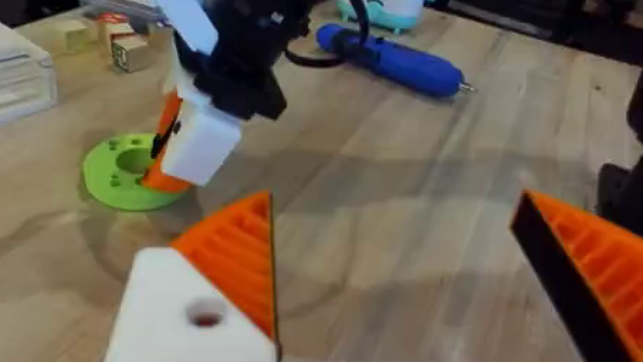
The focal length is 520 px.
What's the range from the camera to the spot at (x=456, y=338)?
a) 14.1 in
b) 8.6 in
a) 14.1 in
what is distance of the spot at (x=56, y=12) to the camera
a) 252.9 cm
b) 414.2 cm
a) 252.9 cm
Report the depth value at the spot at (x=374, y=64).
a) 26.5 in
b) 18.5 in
a) 26.5 in
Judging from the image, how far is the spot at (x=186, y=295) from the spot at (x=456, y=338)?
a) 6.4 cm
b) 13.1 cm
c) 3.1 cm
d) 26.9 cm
d) 26.9 cm
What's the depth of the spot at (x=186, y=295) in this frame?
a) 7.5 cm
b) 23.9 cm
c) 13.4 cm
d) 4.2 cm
c) 13.4 cm
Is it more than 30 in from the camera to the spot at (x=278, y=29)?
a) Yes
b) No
b) No
